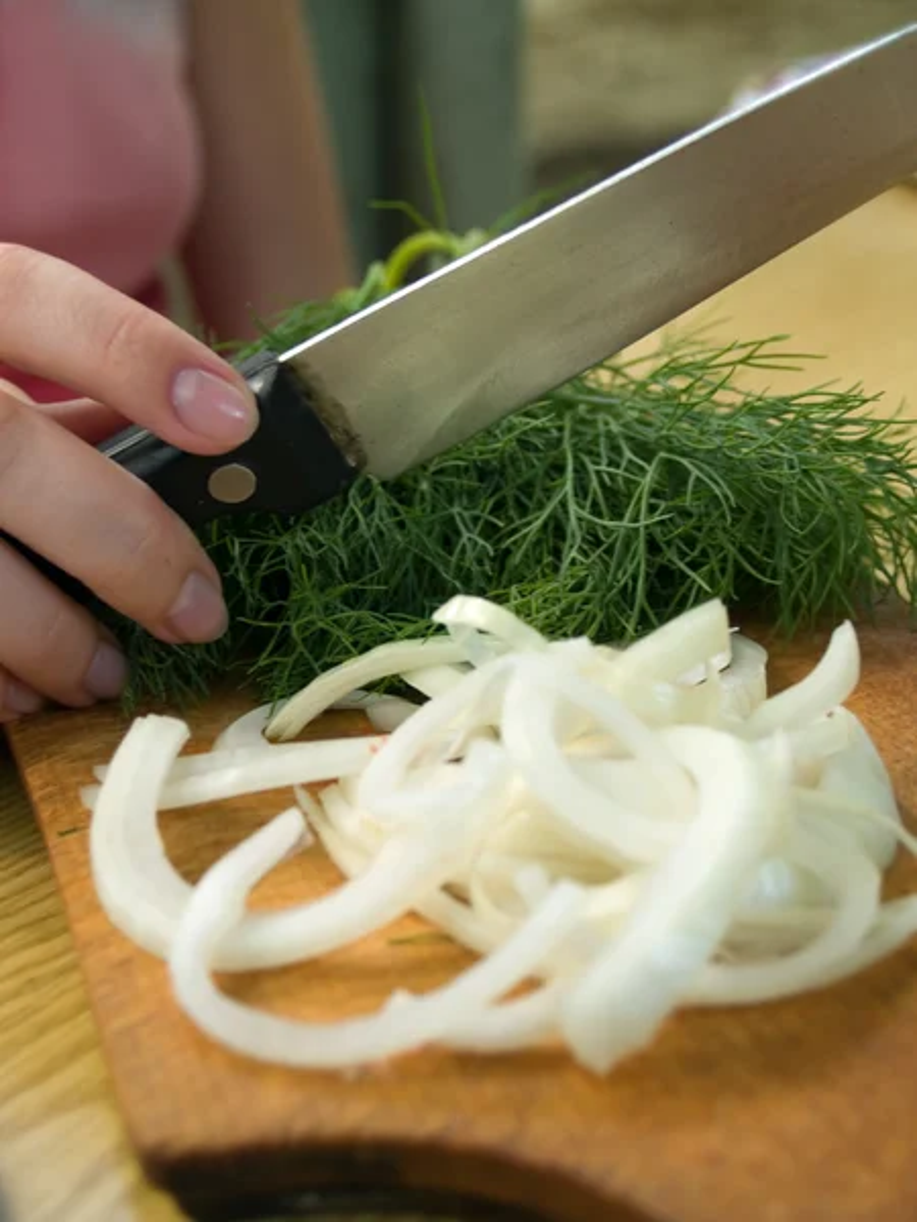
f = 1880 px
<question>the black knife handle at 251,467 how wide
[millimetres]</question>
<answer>Close to 23 mm.</answer>
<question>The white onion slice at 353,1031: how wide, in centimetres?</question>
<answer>Around 4.5 cm across.</answer>
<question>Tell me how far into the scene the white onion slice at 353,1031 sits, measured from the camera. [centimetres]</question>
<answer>24.0 cm or so.</answer>
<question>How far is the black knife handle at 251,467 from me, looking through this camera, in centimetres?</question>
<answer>The camera is 30.5 cm from the black knife handle at 251,467.</answer>
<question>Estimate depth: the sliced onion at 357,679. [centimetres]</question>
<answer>29.9 cm, roughly.</answer>
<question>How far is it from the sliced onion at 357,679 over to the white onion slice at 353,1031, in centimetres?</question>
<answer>Somewhere around 7.3 cm.</answer>
